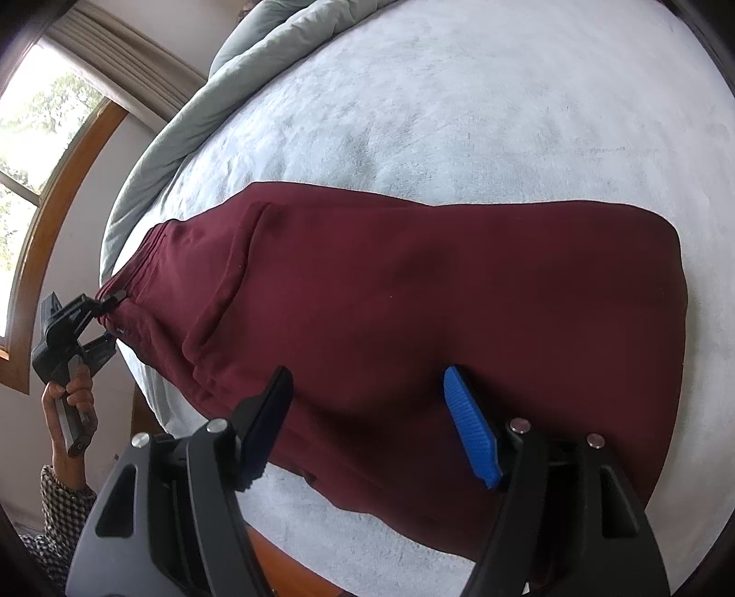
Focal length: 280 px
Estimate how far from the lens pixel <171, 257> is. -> Roughly 291 mm.
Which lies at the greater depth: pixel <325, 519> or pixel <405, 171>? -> Pixel <405, 171>.
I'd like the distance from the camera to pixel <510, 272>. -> Roughly 127 mm.
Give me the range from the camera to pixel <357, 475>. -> Roughly 129 mm.
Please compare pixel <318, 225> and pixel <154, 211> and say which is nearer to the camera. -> Pixel <318, 225>.
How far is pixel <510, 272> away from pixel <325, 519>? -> Roughly 190 mm.
